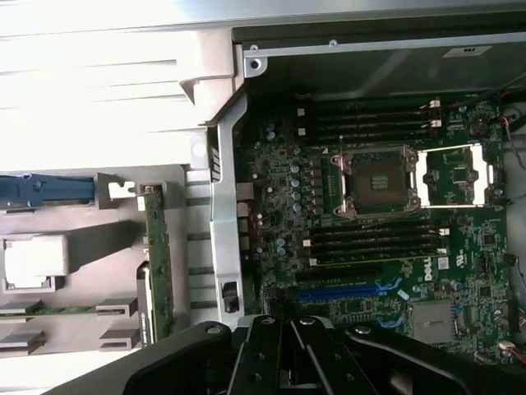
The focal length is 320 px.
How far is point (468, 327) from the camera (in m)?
0.360
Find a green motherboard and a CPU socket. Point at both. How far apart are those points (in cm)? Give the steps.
Green motherboard: pixel (373, 222), depth ≈ 35.2 cm
CPU socket: pixel (379, 176), depth ≈ 35.2 cm
Offset across the image ≈ 5.1 cm
Depth offset = 35.2 - 35.2 = 0.0 cm
Distance = sqrt(offset across the image^2 + depth offset^2) = sqrt(5.1^2 + 0.0^2) = 5.1 cm
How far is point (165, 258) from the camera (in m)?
0.327
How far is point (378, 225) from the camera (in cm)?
35.3
